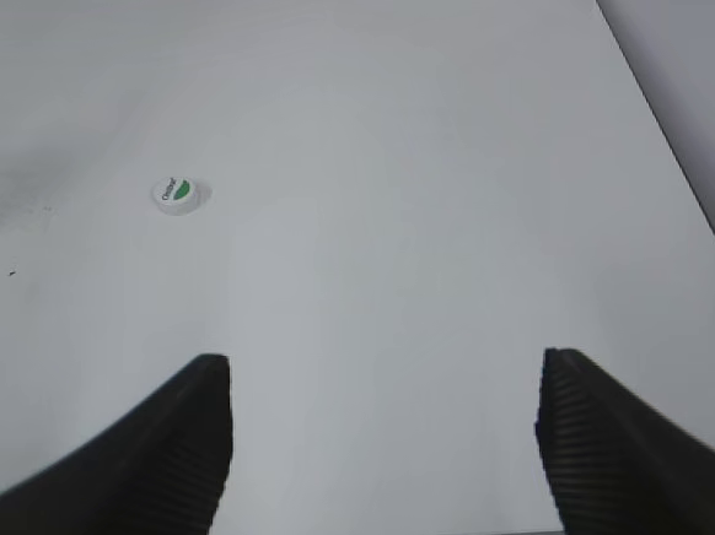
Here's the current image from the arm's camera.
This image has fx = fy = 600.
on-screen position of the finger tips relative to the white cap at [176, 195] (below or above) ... below
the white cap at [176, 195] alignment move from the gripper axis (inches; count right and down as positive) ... [-5.9, 2.3]
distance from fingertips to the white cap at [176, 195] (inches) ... 14.5
